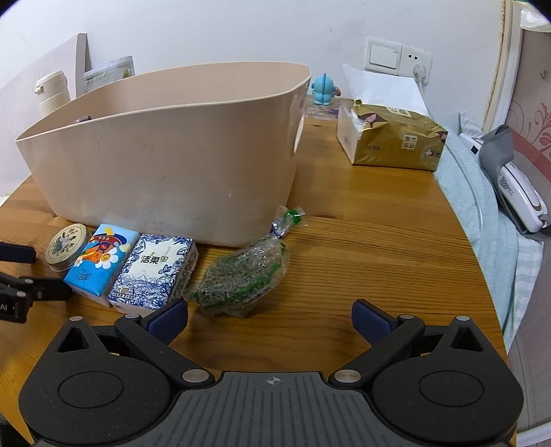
In the real scene, the blue cartoon tissue pack located at (102, 263) and the round tin located at (66, 241) are separated by 0.065 m, point to point.
Between the round tin located at (66, 241) and the gold tissue box located at (389, 137), the greater distance from the camera belongs to the gold tissue box.
From the lens, the spot at pixel (383, 360) is about 0.063 m away.
Looking through the camera, the blue-white tissue pack located at (155, 271) is about 0.160 m away.
In the comparison between the blue cartoon tissue pack located at (102, 263) and the blue figurine located at (321, 89), the closer to the camera is the blue cartoon tissue pack.
The spot at pixel (400, 147) sits 0.276 m from the camera.
